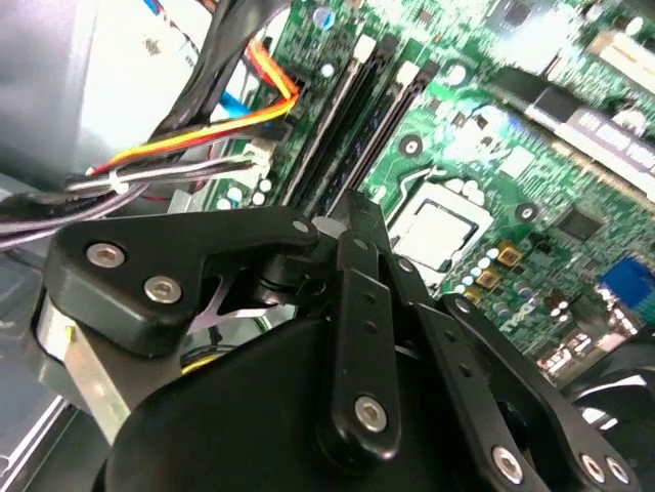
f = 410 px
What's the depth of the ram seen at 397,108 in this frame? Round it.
19 centimeters

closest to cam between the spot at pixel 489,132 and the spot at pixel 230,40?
the spot at pixel 230,40

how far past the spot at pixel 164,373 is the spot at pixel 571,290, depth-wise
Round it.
17 centimeters

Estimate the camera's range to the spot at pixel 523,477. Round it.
7 centimeters

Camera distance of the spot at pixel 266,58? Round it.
15 centimeters

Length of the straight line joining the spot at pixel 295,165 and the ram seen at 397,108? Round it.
6 centimeters

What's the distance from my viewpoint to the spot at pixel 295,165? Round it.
21 centimeters

